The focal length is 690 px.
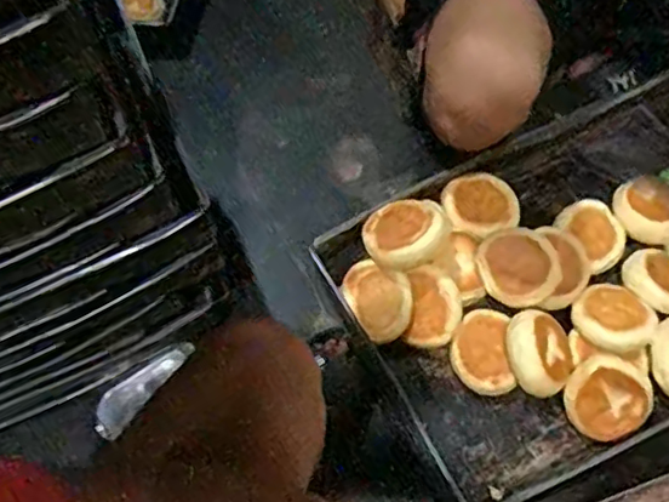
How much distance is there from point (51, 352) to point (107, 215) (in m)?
0.240

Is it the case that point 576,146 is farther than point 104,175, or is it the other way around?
point 576,146

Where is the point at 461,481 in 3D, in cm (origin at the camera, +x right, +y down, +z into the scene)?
(14.1, 25.6, 76.9)

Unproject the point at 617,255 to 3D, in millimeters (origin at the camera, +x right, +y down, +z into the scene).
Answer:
(362, 5, 885)

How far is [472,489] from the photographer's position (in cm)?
76.2

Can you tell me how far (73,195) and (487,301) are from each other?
48.8cm

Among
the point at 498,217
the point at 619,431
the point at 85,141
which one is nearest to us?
the point at 85,141

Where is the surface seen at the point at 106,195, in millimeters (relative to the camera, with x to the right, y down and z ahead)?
(-194, -47, 587)

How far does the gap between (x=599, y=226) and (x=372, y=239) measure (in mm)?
299

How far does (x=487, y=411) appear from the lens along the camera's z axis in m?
0.801

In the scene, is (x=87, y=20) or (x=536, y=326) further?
(x=536, y=326)

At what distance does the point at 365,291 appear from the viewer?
801 millimetres

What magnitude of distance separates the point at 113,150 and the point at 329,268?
0.371 meters

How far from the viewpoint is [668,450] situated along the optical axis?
647 mm

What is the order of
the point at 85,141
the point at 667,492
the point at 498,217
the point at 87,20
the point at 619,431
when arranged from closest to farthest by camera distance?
1. the point at 87,20
2. the point at 85,141
3. the point at 667,492
4. the point at 619,431
5. the point at 498,217

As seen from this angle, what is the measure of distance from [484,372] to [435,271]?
129 mm

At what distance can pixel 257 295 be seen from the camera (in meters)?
0.828

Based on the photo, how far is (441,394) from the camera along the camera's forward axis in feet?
2.649

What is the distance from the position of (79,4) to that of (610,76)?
769mm

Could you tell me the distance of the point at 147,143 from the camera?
0.568 m

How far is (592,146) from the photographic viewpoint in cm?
95.4

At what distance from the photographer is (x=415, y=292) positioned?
817 millimetres

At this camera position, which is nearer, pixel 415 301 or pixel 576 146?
pixel 415 301
